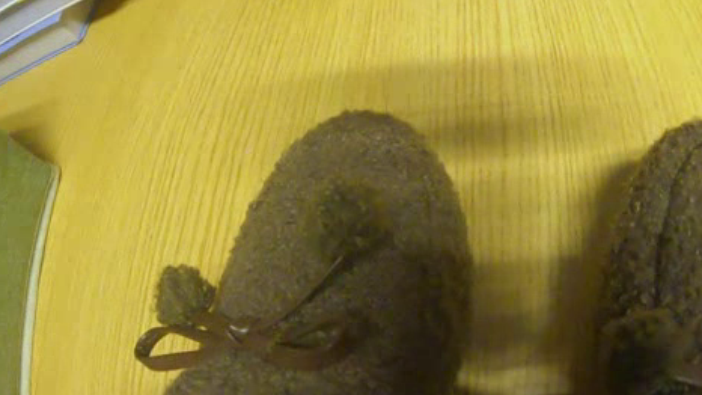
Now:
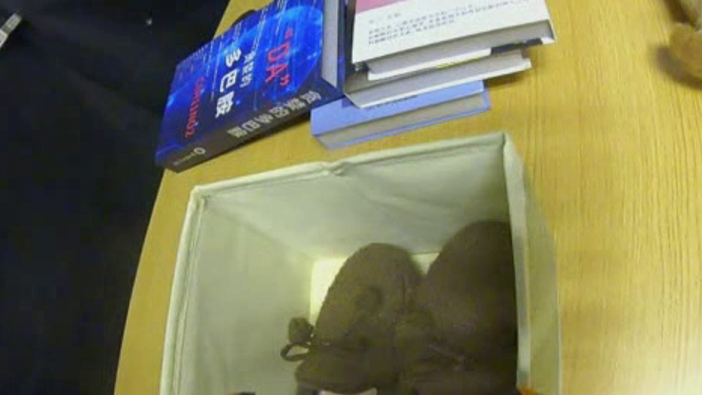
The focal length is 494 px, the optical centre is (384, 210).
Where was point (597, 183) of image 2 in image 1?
[124, 100]
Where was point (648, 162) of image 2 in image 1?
[182, 69]
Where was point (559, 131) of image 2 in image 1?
[120, 53]
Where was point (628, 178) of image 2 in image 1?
[154, 90]
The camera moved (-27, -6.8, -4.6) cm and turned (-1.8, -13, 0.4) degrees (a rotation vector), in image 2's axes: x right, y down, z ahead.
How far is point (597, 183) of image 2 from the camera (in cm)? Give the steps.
Match in image 1: (124, 100)
Lens distortion: too large to triangulate
Depth by eye: about 36.3 cm
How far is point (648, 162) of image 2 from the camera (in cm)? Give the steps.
Match in image 1: (182, 69)
Lens distortion: too large to triangulate
Depth by eye: about 34.9 cm
